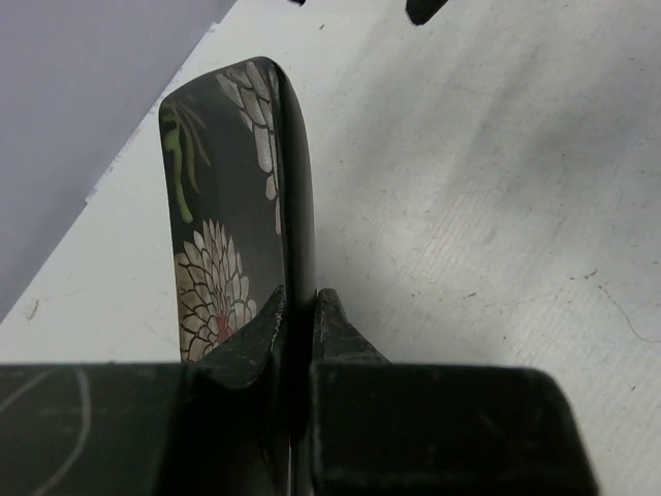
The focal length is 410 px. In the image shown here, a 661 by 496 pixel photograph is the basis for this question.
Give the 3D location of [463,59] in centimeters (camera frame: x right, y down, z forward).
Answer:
(10.5, -14.4, 30.2)

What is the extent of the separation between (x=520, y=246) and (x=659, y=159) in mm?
79

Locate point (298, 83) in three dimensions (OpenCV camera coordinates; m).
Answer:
(-0.023, -0.167, 0.400)

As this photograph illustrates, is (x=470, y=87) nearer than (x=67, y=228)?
Yes

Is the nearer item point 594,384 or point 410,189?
point 594,384

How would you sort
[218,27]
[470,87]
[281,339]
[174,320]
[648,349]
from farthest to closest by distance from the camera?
[218,27]
[174,320]
[470,87]
[648,349]
[281,339]

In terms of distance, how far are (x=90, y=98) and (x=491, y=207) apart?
538 mm

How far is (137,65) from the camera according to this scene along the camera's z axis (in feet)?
1.85

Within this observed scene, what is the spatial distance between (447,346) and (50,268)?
0.51 m

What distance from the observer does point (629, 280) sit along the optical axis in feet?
0.62

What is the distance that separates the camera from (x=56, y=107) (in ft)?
1.69

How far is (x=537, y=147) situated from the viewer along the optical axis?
0.793 ft

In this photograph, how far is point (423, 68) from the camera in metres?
0.32

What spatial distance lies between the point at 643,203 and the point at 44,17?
0.61 metres

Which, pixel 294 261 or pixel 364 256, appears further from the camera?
pixel 364 256

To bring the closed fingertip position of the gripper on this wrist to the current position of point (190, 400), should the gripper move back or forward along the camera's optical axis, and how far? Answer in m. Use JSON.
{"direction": "back", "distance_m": 0.109}

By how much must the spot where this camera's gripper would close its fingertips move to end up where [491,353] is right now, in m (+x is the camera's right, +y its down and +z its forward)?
(0.092, 0.036, 0.058)

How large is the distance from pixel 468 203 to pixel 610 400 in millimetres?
126

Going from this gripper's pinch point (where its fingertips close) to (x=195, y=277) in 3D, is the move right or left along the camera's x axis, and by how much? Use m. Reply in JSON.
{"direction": "left", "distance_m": 0.070}

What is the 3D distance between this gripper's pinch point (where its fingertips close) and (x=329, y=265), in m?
0.14

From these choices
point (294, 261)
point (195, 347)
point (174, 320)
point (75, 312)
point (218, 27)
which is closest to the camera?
point (294, 261)

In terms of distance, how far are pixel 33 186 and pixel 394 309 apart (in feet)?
1.72

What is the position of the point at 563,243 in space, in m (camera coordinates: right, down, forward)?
(0.127, -0.005, 0.211)

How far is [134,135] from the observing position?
1.909 ft

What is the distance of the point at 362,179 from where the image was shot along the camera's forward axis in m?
0.30

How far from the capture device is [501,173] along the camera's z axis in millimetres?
247

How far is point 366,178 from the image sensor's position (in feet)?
0.99
